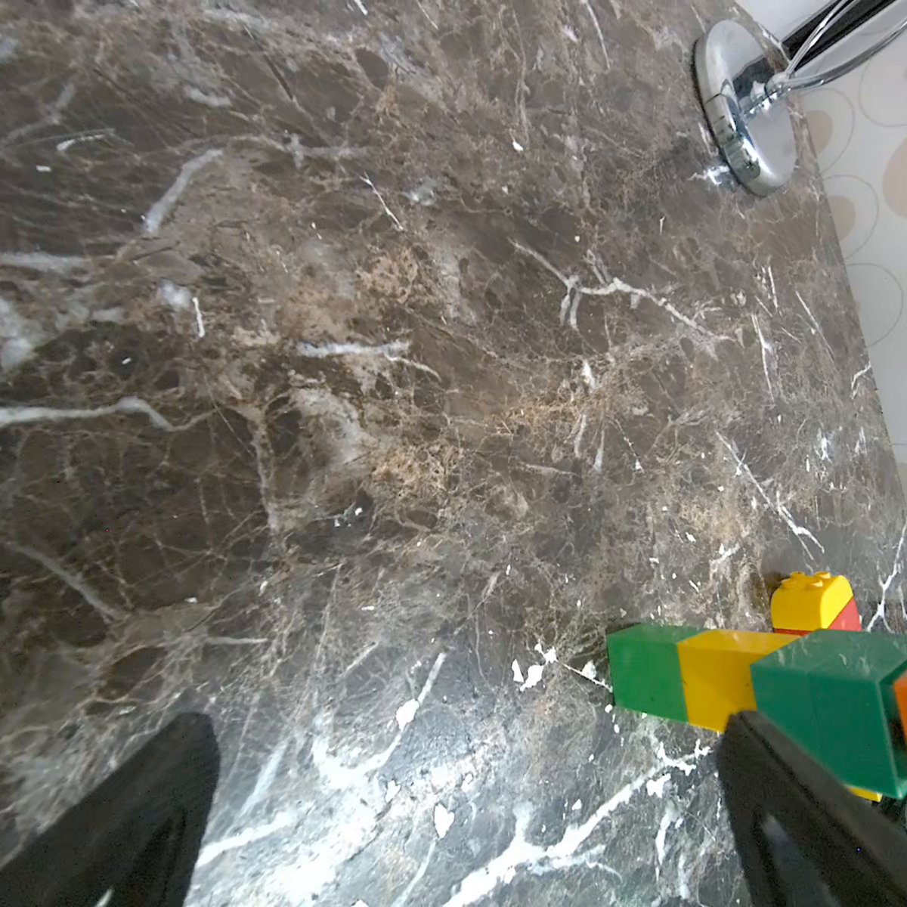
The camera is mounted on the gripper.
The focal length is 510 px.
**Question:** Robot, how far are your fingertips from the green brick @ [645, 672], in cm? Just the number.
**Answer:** 16.7

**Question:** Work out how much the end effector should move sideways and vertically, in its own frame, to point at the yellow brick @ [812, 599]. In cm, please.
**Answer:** 23.2 right; 14.6 down

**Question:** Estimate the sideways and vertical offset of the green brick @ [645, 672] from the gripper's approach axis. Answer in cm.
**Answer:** 8.4 right; 10.2 down

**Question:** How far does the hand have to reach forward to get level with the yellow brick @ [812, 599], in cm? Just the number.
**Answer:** 19.8

